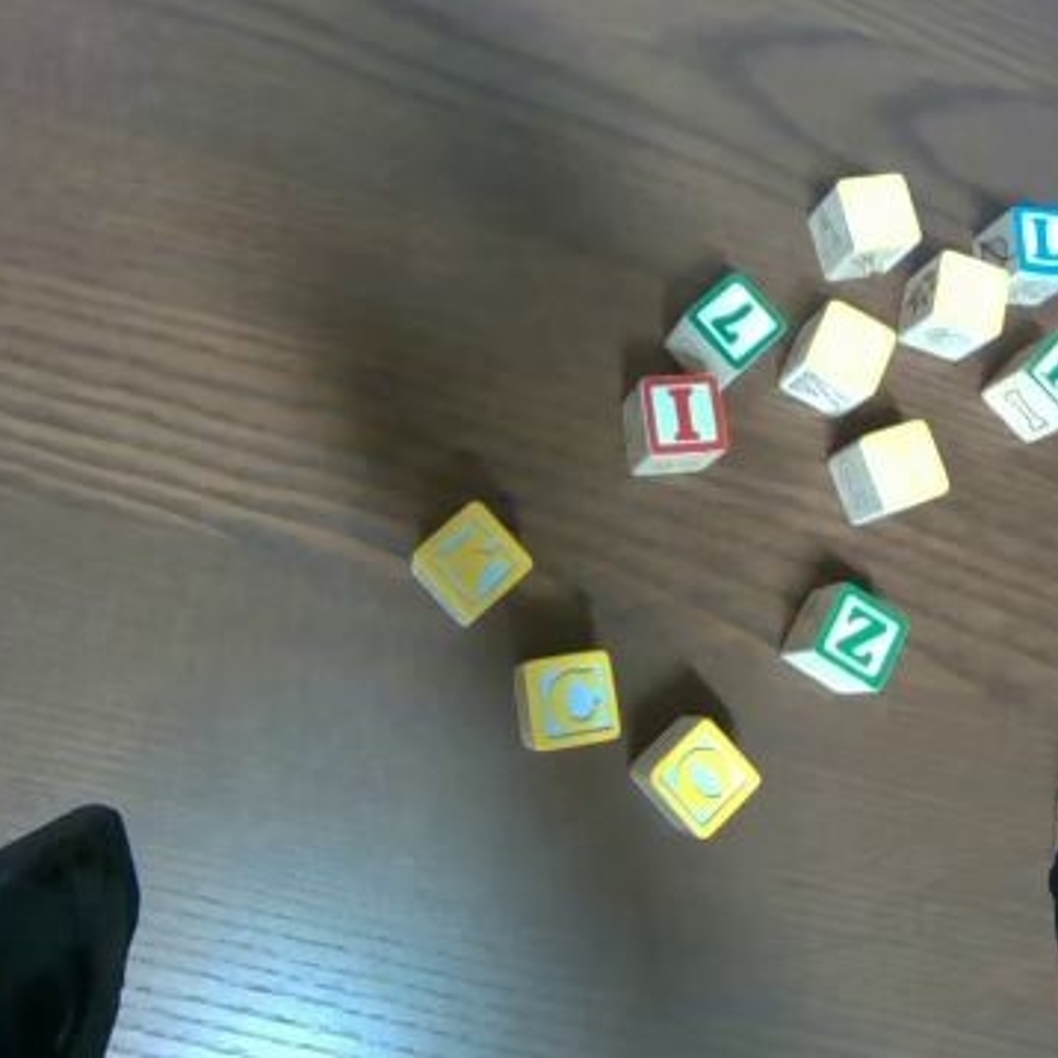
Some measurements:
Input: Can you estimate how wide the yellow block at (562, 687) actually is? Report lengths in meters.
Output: 0.032 meters
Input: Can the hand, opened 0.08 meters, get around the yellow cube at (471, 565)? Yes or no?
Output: Yes
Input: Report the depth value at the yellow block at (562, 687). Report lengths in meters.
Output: 0.323 meters
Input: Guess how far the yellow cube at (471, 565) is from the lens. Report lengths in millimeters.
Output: 325 millimeters
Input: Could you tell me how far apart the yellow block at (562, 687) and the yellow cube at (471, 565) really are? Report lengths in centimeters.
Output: 5.1 centimeters
